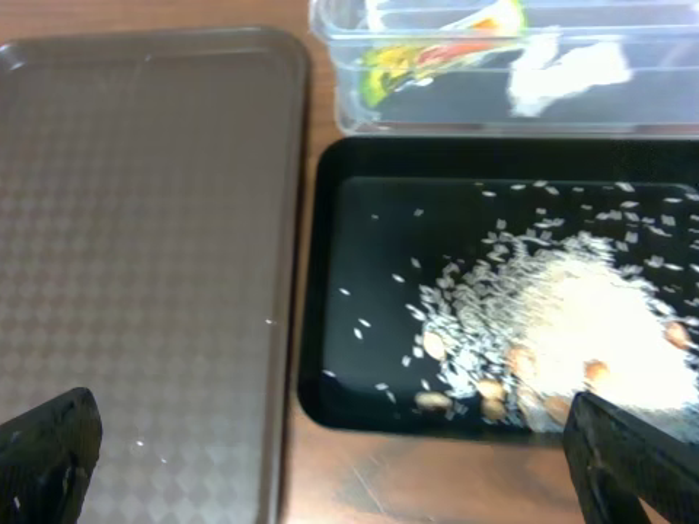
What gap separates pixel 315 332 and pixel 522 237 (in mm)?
155

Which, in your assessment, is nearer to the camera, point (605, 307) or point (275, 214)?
point (605, 307)

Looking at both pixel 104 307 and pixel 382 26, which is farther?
pixel 382 26

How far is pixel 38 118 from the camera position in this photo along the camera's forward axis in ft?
1.264

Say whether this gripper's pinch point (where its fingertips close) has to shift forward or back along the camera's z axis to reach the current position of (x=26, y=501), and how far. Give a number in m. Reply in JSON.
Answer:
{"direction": "back", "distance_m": 0.019}

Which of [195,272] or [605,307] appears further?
[195,272]

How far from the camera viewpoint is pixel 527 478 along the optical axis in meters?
0.289

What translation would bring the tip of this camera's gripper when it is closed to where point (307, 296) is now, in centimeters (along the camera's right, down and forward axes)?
(-2.3, -1.2, 21.7)

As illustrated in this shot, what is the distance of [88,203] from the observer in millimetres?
359

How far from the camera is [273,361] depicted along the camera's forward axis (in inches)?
12.42

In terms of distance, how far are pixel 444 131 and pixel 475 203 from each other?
57 mm

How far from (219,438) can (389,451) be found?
0.361 ft

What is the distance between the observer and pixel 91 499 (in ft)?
0.972

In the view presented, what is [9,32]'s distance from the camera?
0.418 m

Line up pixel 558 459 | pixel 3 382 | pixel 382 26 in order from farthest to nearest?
pixel 382 26
pixel 3 382
pixel 558 459

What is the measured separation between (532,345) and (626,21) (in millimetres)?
256

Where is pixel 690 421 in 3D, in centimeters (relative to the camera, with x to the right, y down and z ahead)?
(20.2, 9.5, 28.9)

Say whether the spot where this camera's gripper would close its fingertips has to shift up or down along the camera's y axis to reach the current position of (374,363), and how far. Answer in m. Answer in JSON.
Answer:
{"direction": "down", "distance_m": 0.032}

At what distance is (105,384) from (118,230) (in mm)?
114

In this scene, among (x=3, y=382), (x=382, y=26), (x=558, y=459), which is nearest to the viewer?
(x=558, y=459)

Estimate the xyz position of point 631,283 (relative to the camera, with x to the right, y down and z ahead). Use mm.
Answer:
(183, 14, 315)

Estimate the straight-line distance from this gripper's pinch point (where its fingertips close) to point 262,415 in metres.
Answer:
0.227

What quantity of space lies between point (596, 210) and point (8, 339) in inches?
16.88

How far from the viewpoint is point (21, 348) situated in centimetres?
32.8

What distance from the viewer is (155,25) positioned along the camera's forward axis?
408 millimetres

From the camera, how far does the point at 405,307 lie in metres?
0.320

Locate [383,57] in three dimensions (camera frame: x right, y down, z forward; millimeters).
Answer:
(24, -146, 338)
